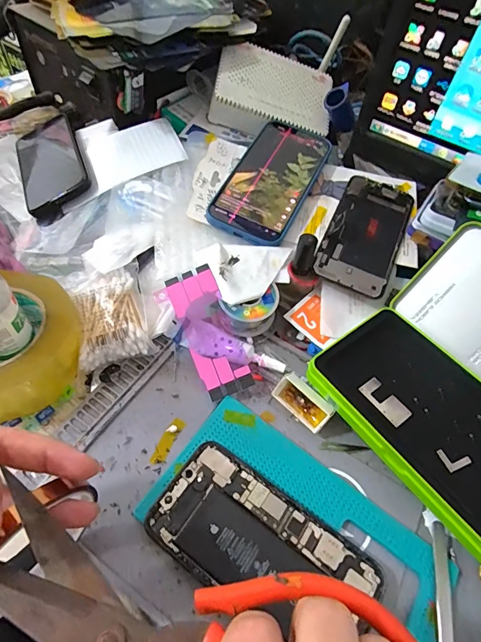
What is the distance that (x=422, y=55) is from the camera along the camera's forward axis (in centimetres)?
36.4

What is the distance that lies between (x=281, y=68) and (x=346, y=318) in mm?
321

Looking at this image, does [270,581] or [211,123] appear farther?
[211,123]

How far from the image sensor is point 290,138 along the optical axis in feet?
1.406

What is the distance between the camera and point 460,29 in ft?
1.106

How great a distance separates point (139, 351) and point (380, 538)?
232mm

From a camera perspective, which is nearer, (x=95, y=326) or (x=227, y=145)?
(x=95, y=326)

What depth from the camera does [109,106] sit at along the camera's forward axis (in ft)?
1.441

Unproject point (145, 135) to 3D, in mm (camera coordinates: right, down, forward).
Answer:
(-106, -206, 431)

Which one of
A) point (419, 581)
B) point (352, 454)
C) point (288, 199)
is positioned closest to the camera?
point (419, 581)

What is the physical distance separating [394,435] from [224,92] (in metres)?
0.391

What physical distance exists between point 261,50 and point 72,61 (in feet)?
0.724

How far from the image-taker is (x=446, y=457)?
11.06 inches

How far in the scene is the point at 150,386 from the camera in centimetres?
32.6

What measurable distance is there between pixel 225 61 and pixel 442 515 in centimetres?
48.6

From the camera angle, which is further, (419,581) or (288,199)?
(288,199)

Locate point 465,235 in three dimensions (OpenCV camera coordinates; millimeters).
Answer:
(192, -73, 333)

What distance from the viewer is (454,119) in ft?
1.268

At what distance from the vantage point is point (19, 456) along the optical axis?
208 mm

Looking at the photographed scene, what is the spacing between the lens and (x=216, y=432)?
30.3 centimetres

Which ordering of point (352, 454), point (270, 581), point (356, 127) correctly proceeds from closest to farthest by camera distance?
1. point (270, 581)
2. point (352, 454)
3. point (356, 127)

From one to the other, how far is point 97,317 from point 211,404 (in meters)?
0.121

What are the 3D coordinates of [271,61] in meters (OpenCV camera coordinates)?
(0.037, -0.311, 0.468)
